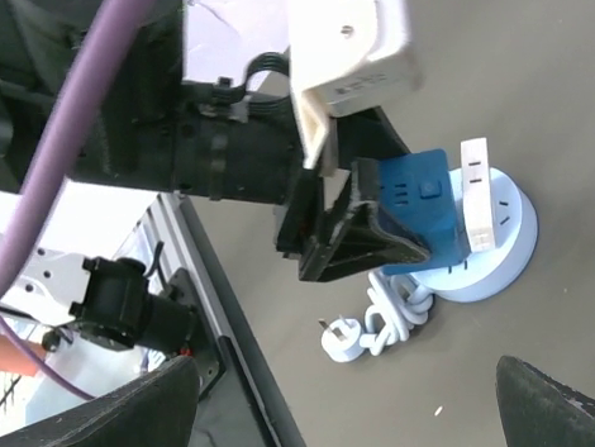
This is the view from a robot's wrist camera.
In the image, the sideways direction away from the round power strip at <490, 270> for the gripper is left.
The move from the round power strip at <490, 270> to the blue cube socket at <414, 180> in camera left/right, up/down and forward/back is 55 millimeters to the left, 55 millimeters up and 26 millimeters back.
